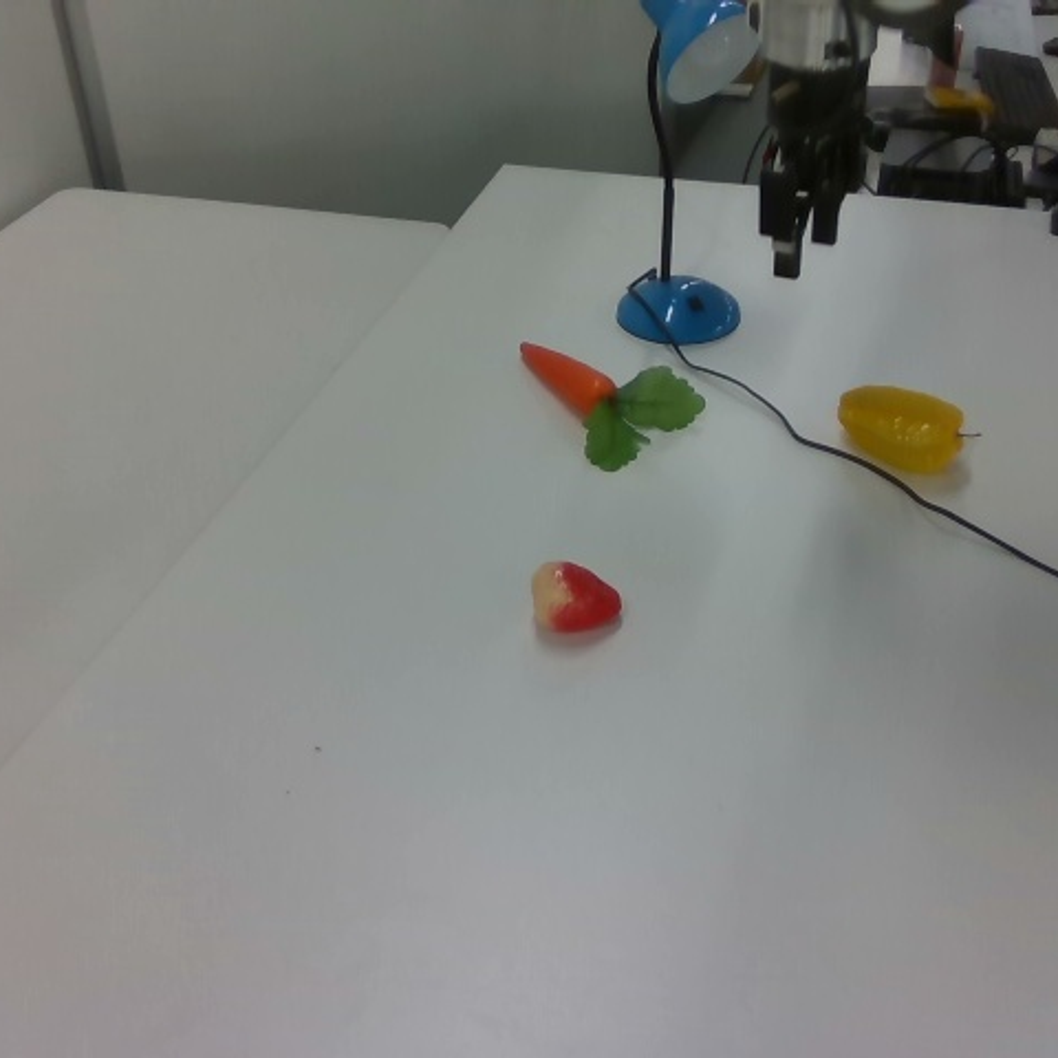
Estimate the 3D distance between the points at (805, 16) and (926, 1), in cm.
13.6
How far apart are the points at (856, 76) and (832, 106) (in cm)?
2.8
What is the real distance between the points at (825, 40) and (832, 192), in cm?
16.9
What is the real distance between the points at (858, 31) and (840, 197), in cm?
16.6
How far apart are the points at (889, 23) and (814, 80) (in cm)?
12.3
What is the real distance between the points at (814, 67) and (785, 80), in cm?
2.3
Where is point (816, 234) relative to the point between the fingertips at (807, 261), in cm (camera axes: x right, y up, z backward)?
1.2, 2.7, -2.1
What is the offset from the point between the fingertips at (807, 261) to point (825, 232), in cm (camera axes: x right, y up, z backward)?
1.9, 2.8, -1.5
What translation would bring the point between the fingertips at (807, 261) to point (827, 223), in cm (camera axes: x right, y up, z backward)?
1.9, 3.4, -0.9
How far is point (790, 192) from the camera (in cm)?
103.8
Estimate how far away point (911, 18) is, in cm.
87.7
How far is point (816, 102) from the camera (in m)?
1.022
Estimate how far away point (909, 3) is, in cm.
86.5
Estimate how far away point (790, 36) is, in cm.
99.7
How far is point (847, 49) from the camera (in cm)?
98.4
